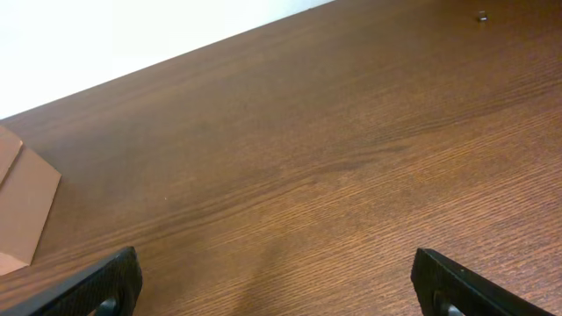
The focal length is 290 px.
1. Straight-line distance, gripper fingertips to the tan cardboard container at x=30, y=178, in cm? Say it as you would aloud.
thirty-seven centimetres
